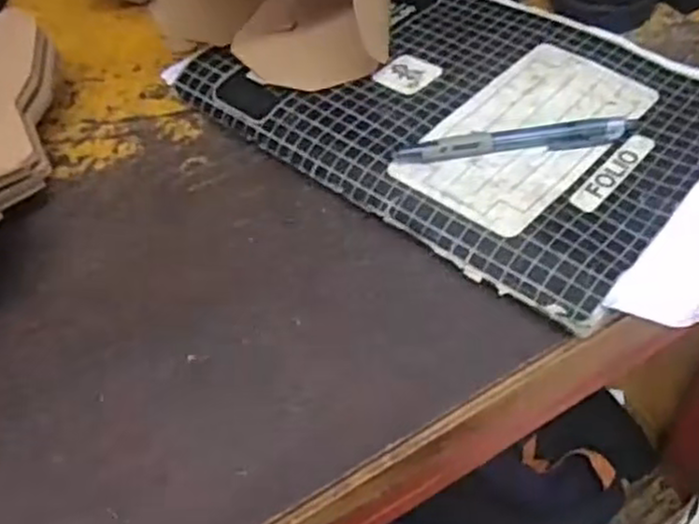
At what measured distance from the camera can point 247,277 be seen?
0.400 meters

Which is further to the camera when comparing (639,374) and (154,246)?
(639,374)

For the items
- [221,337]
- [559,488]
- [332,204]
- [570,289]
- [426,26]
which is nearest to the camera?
[570,289]

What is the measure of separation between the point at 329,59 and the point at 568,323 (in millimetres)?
235

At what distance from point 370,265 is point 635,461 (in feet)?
2.273

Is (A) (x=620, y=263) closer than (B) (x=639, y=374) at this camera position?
Yes

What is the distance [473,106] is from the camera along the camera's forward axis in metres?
0.440

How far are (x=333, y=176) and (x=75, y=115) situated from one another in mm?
193

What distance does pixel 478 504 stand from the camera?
0.816m

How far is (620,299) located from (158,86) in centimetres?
33.6

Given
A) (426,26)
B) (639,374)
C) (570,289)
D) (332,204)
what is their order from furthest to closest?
(639,374) → (426,26) → (332,204) → (570,289)

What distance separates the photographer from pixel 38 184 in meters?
0.432

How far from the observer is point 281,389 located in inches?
14.40

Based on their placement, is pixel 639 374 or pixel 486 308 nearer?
pixel 486 308

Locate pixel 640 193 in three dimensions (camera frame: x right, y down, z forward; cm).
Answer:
(15.4, -3.6, 38.4)

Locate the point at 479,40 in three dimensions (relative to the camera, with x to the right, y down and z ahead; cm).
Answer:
(8.6, -14.6, 48.5)

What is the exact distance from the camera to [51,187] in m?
0.454

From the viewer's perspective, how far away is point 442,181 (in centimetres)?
39.8

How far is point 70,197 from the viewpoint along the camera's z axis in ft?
1.476

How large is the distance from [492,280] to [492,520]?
535 millimetres

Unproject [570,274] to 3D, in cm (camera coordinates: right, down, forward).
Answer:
(10.6, 0.6, 35.2)

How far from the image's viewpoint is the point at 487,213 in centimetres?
38.0

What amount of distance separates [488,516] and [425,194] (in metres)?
0.540
